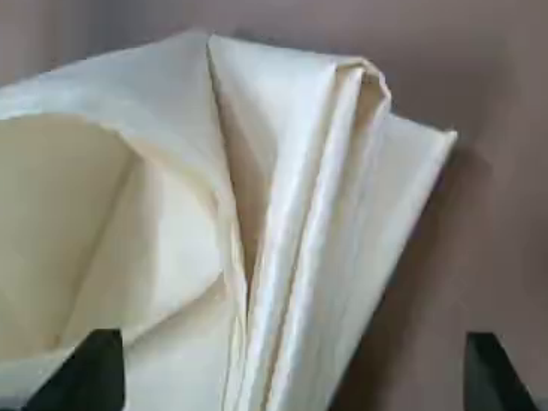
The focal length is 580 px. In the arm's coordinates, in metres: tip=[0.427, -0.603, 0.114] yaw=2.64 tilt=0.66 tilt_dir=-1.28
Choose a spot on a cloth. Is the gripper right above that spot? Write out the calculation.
Cloth: at (211, 196)
Spot straight below the gripper: (442, 340)
Gap right in the image ≈ -0.084 m
Gap up in the image ≈ 0.062 m
Image right, in the arm's axes = (cos(yaw), sin(yaw)) = (cos(2.64), sin(2.64)) = (-0.877, 0.481)
Image up, in the arm's axes = (-sin(yaw), cos(yaw)) = (-0.481, -0.877)
Move = gap right × image right + gap up × image up = -0.084 × (-0.877, 0.481) + 0.062 × (-0.481, -0.877) = (0.044, -0.095) m
Target = tip + move = (0.427, -0.603) + (0.044, -0.095) = (0.471, -0.698) m
Length of the move = √(0.044² + (-0.095)²) = 0.105 m
Lined up (within 0.02 m)? 0.105 ≥ 0.02, so no
